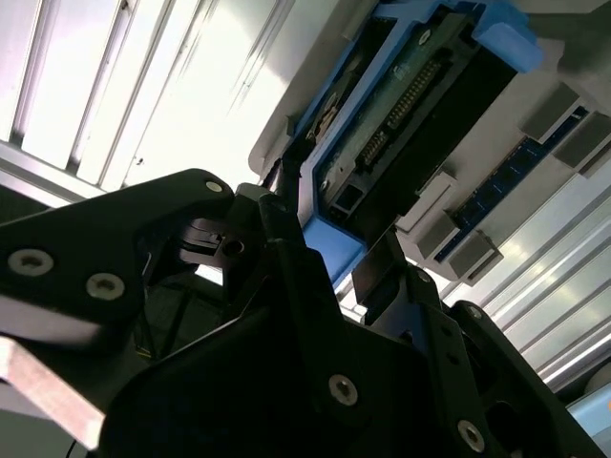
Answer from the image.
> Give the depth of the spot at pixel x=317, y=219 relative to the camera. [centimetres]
12.0
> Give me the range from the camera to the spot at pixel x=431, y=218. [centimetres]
29.0
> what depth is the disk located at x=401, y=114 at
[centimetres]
11.1
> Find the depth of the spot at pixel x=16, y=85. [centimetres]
24.9
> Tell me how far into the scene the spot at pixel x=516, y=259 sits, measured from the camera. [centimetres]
32.6
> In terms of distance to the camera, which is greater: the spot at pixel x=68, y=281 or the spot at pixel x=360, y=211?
spot at pixel x=360, y=211
